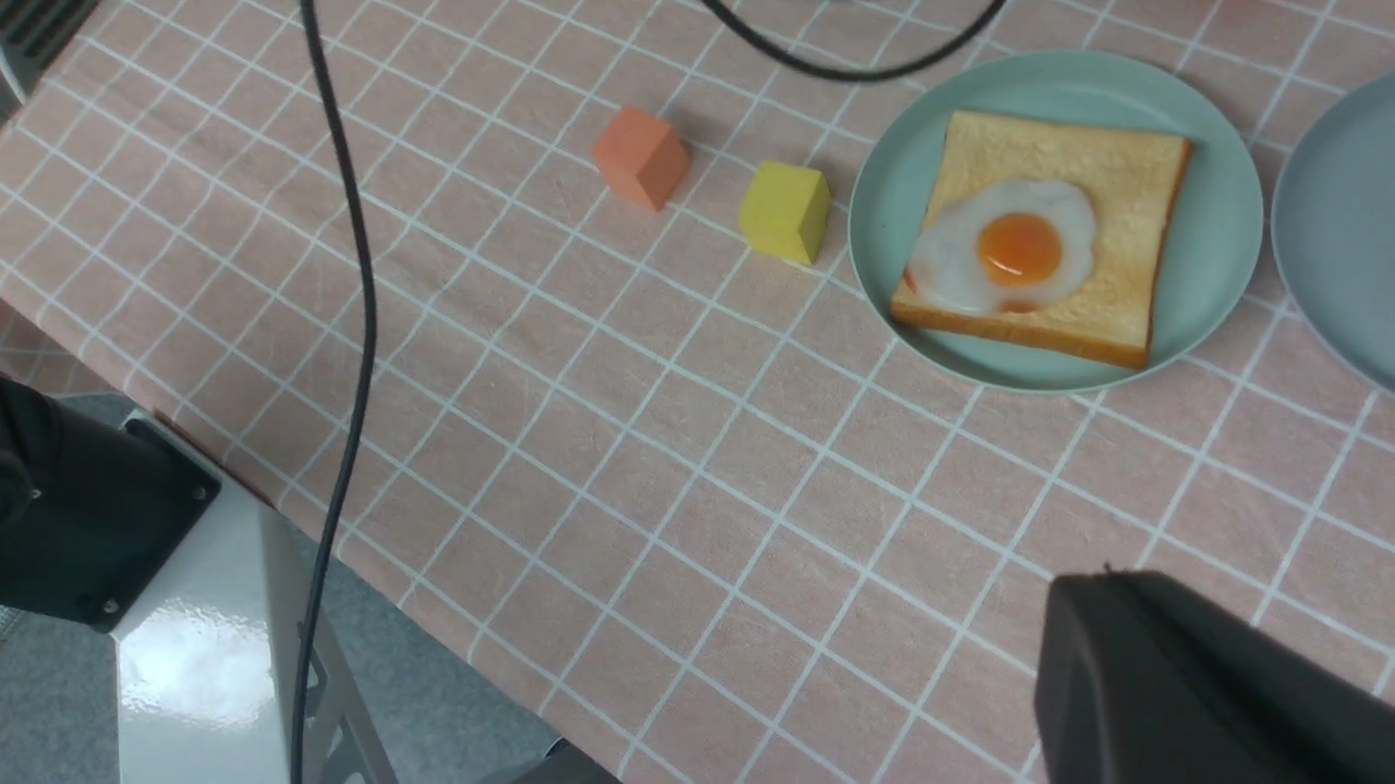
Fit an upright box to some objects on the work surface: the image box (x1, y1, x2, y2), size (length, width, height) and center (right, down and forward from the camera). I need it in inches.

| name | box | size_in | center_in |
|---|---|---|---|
| green plate | [848, 50, 1264, 393] | [7.2, 7.1, 0.6] | [6.7, -3.4, 19.0] |
| yellow block | [739, 161, 830, 265] | [1.5, 1.5, 1.4] | [1.9, -3.5, 20.0] |
| orange block | [591, 105, 691, 211] | [1.5, 1.4, 1.5] | [-1.2, -4.9, 21.5] |

